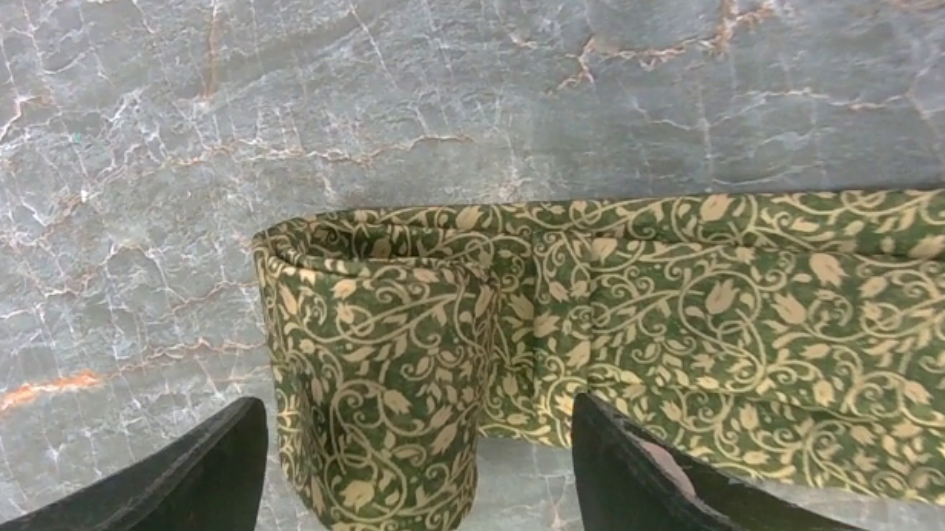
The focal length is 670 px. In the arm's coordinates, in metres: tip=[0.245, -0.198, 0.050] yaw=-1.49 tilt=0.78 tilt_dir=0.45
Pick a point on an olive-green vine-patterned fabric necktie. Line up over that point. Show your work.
Olive-green vine-patterned fabric necktie: pixel (818, 332)
Spot straight below the gripper: (416, 413)
Error right in the image ≈ 0.084 m
Error up in the image ≈ 0.018 m
Image right, in the arm's axes = (cos(yaw), sin(yaw)) = (cos(-1.49), sin(-1.49)) = (0.081, -0.997)
Image up, in the arm's axes = (-sin(yaw), cos(yaw)) = (0.997, 0.081)
Move = error right · image right + error up · image up = 0.084 · (0.081, -0.997) + 0.018 · (0.997, 0.081) = (0.025, -0.082) m
Goal = tip + move = (0.245, -0.198) + (0.025, -0.082) = (0.270, -0.280) m
Distance to move = √(0.025² + (-0.082)²) = 0.086 m
Lined up to begin with (within 0.02 m)? 0.086 ≥ 0.02, so no
